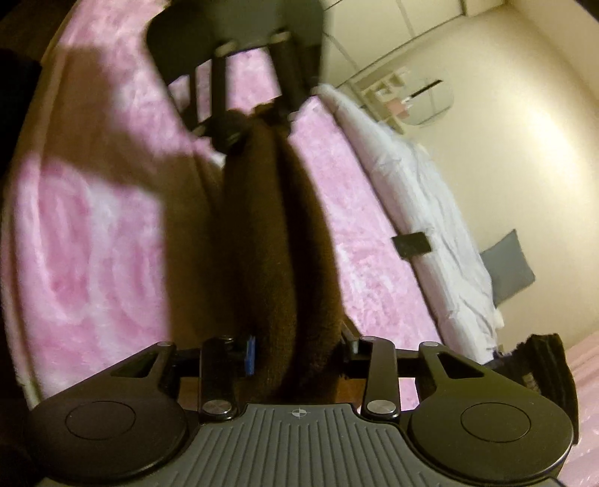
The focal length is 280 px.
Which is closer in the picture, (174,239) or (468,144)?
(174,239)

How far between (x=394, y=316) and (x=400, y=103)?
2.038 meters

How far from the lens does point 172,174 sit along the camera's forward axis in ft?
0.662

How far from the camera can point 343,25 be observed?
1281 mm

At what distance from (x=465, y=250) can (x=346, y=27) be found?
153.9cm

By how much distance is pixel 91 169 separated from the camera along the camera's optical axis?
0.466ft

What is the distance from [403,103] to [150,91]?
2.223 meters

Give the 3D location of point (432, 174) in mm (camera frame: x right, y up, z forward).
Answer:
(779, 495, 1451)

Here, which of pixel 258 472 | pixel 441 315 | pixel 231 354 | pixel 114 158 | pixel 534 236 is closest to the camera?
pixel 258 472

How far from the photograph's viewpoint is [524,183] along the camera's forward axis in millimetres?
1489

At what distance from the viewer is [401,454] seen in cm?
4.2

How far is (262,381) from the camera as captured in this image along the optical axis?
9.7cm

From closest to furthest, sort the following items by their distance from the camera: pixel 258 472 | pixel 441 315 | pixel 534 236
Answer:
pixel 258 472
pixel 441 315
pixel 534 236

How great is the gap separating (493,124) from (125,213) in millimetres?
2363

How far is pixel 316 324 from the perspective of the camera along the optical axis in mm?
110

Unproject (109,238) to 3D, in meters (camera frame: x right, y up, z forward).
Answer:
(-0.114, 0.013, 0.139)

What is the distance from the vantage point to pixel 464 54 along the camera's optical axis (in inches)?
61.44

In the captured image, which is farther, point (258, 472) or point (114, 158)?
point (114, 158)

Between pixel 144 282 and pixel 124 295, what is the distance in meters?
0.017

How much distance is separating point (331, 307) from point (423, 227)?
906 millimetres

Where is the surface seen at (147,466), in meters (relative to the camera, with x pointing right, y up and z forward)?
(-0.028, -0.038, 0.035)

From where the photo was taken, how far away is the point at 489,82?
1521 mm

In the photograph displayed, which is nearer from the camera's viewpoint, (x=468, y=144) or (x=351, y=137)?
(x=351, y=137)
